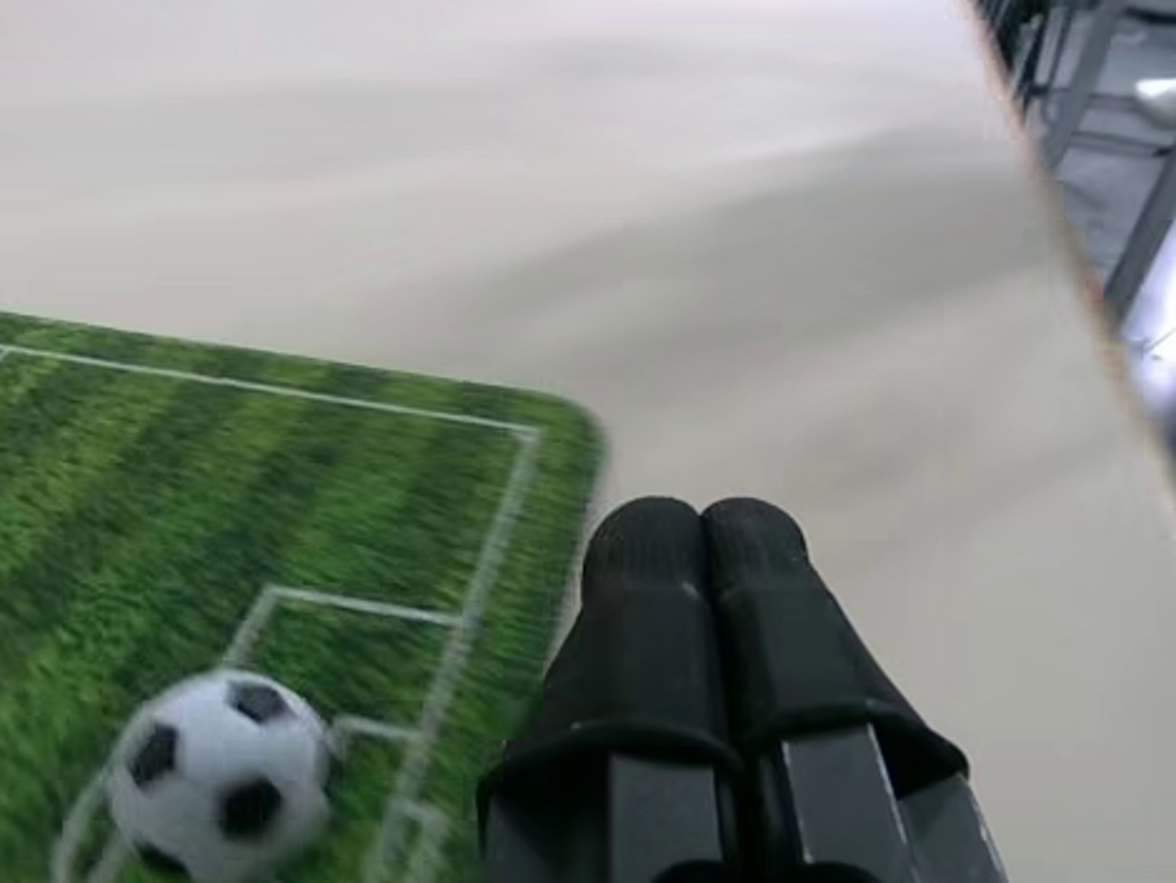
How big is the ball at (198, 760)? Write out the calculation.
True size: about 2.5 cm
Edges: (132, 721), (318, 833)
Size in pixels = sqrt((318 - 132)^2 + (833 - 721)^2) = 217 px
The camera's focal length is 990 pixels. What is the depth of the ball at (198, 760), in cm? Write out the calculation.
Distance from the camera = focal length * true size / size in pixels = 990 * 2.5 / 217 = 11.4 cm
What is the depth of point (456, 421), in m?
0.194
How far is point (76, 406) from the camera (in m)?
0.193
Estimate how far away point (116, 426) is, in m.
0.188
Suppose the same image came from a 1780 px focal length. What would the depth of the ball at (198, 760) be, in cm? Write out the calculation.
Distance from the camera = focal length * true size / size in pixels = 1780 * 2.5 / 217 = 20.5 cm
